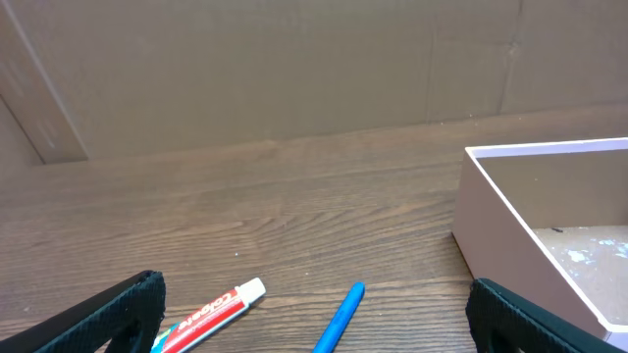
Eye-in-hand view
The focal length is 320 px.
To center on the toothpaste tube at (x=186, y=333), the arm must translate left.
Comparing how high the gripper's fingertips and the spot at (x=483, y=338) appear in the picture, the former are higher.
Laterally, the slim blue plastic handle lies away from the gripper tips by 0.014 meters right.
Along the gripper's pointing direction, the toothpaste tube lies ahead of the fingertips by 0.104 meters.
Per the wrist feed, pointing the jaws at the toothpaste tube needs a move down.
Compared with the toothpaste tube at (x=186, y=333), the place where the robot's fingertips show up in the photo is higher.
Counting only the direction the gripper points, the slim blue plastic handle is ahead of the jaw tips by 0.097 meters.
